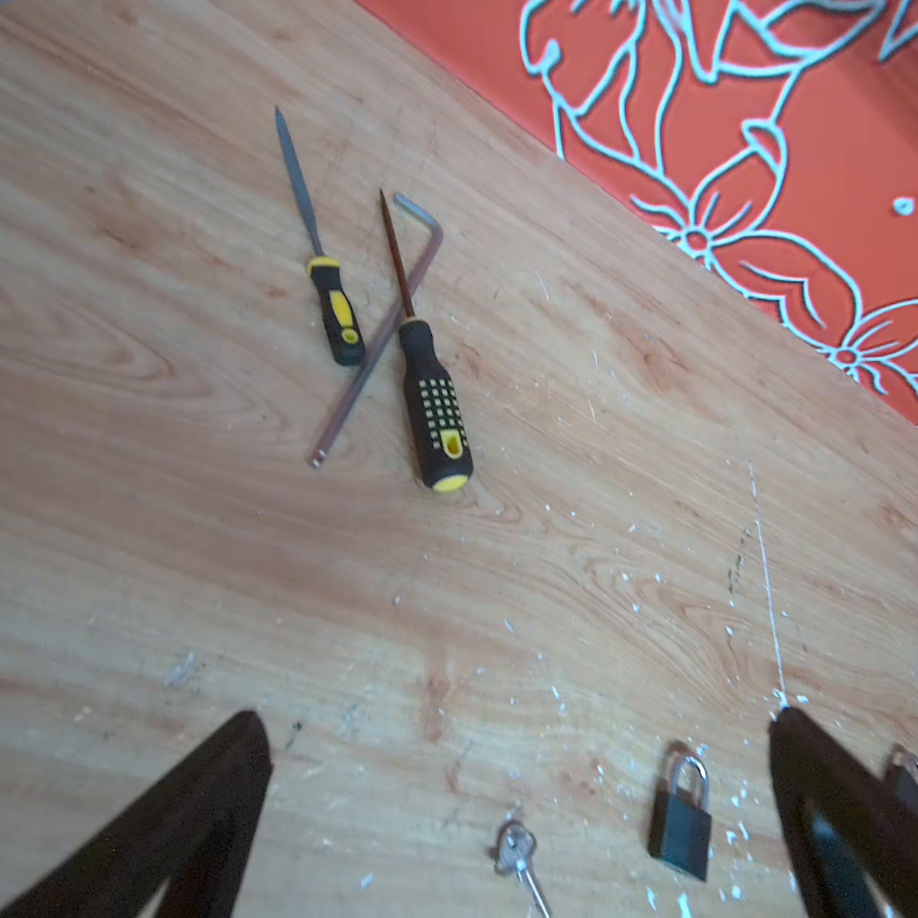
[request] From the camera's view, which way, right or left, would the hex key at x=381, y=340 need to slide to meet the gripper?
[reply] right
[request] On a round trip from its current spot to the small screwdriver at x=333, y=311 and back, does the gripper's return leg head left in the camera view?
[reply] no
